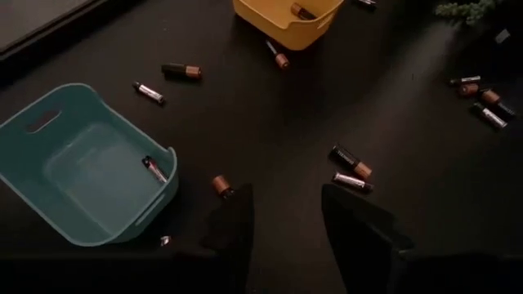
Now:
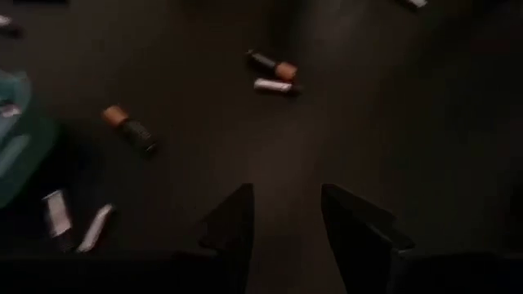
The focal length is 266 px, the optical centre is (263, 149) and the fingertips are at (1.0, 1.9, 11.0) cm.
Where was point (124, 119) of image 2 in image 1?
[226, 188]
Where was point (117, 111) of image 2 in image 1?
[222, 181]
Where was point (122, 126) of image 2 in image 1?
[224, 194]
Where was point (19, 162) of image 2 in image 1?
[152, 212]
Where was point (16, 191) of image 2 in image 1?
[141, 230]
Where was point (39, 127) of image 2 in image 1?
[171, 187]
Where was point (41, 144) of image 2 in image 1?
[166, 199]
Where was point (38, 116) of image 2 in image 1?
[174, 180]
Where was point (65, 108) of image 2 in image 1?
[185, 169]
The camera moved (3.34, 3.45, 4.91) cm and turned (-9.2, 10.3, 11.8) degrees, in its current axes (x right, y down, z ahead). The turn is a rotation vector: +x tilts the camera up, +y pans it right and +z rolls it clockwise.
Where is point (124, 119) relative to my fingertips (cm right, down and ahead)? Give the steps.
Same point in image 1: (226, 188)
Lens distortion: small
Corrected for the turn = (226, 188) rotated by (9.2, -10.3, -11.8) degrees = (181, 158)
Shift in x = 181 - 124 = 57 px
Pixels from centre = 181 - 263 = -82 px
Depth = (focal length * move right - pixels from centre * move ahead) / shift = (266 * 3.34 - (-82) * 4.91) / 57 = (888.44 - (-402.62)) / 57 = 1291.06 / 57 = 22.7 cm
Right of the camera = (x - centre x) * depth / focal length = (124 - 263) * 22.7 / 266 = -11.9 cm
Down from the camera = (y - centre y) * depth / focal length = (119 - 149) * 22.7 / 266 = -2.6 cm
From the fingertips = (right, down, depth) - fingertips = (-11.9, -2.6, 22.7) - (1.0, 1.9, 11.0) = (-12.9, -4.5, 11.7) cm
Is that point where the fingertips would close? no
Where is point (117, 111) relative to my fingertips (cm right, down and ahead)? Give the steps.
Same point in image 1: (222, 181)
Lens distortion: small
Corrected for the turn = (222, 181) rotated by (9.2, -10.3, -11.8) degrees = (175, 152)
Shift in x = 175 - 117 = 58 px
Pixels from centre = 175 - 263 = -88 px
Depth = (focal length * move right - pixels from centre * move ahead) / shift = (266 * 3.34 - (-88) * 4.91) / 58 = (888.44 - (-432.08)) / 58 = 1320.52 / 58 = 22.8 cm
Right of the camera = (x - centre x) * depth / focal length = (117 - 263) * 22.8 / 266 = -12.5 cm
Down from the camera = (y - centre y) * depth / focal length = (111 - 149) * 22.8 / 266 = -3.3 cm
From the fingertips = (right, down, depth) - fingertips = (-12.5, -3.3, 22.8) - (1.0, 1.9, 11.0) = (-13.5, -5.2, 11.8) cm
Is that point where the fingertips would close? no
